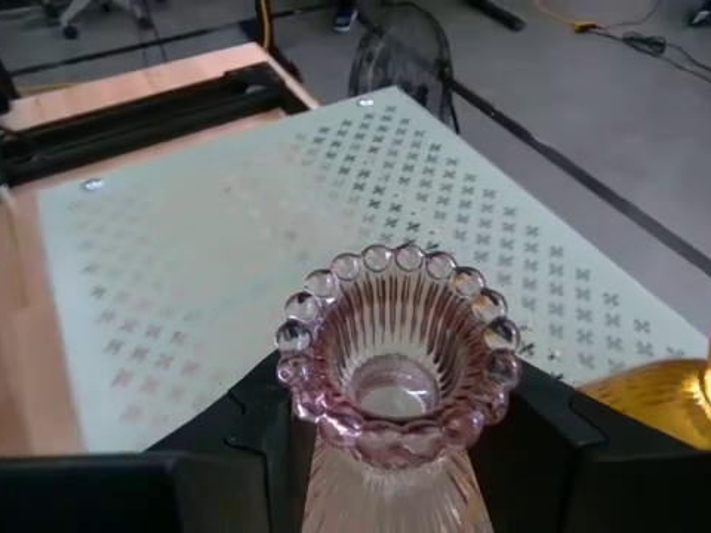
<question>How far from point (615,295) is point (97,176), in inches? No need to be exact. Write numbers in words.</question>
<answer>ten inches</answer>
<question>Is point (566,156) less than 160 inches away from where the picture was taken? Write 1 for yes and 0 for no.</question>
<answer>1</answer>
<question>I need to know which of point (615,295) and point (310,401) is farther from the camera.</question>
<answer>point (615,295)</answer>
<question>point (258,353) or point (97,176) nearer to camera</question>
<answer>point (258,353)</answer>
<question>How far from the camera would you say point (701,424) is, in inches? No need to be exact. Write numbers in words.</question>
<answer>five inches</answer>
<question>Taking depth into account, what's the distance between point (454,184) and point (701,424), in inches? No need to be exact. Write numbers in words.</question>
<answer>seven inches</answer>
